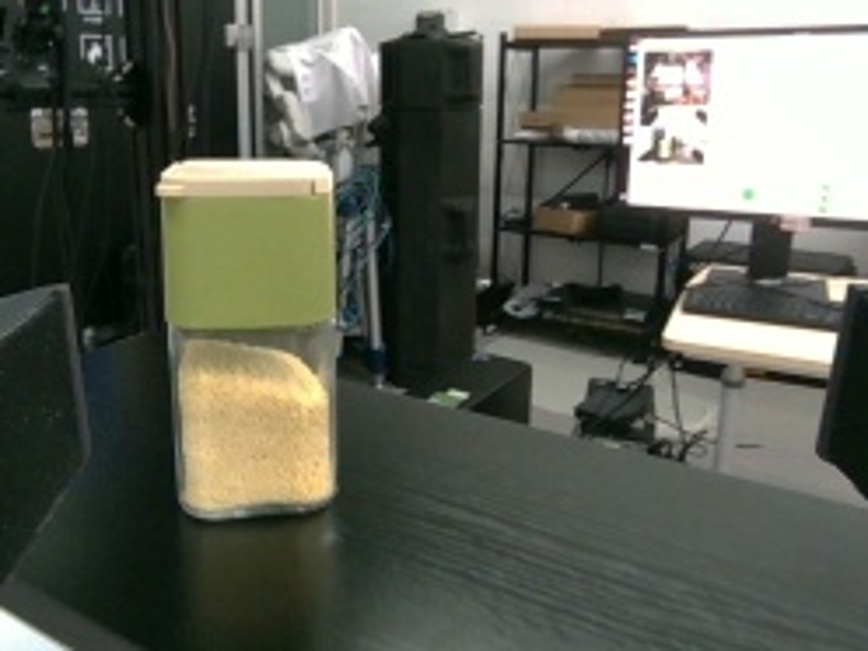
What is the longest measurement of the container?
12.7cm
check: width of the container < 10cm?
yes
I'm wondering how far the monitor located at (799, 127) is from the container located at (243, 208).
144.4cm
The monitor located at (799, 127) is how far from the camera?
141.3cm
